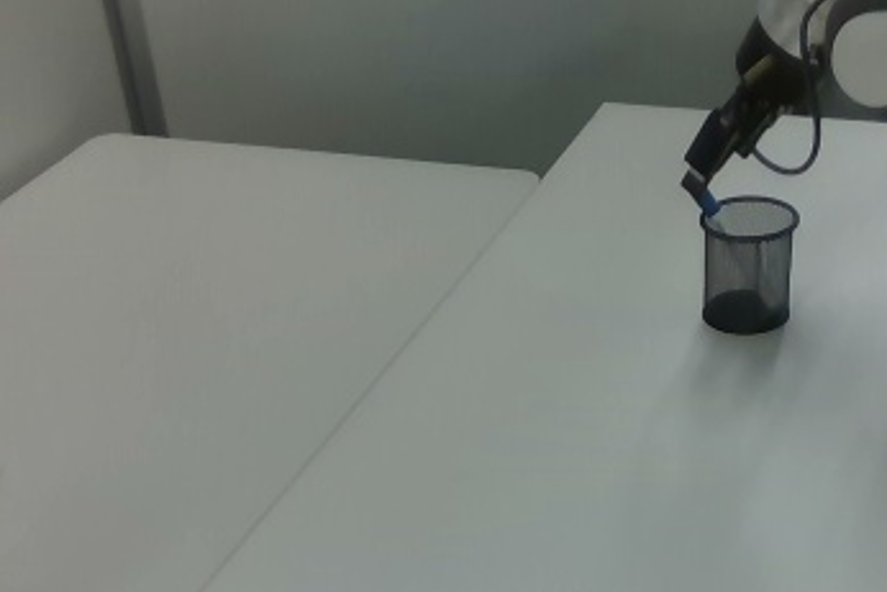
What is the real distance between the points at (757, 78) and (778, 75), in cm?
1.9
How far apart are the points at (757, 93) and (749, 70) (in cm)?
2.0
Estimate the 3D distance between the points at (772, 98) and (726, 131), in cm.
4.6
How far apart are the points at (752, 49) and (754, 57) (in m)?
0.007
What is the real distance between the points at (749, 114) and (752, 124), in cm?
2.3
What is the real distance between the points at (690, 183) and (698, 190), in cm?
1.1
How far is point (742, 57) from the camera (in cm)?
128.1
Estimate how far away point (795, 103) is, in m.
1.286
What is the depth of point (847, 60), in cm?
110.1
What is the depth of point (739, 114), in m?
1.292
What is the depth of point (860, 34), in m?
1.086
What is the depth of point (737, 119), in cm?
129.2
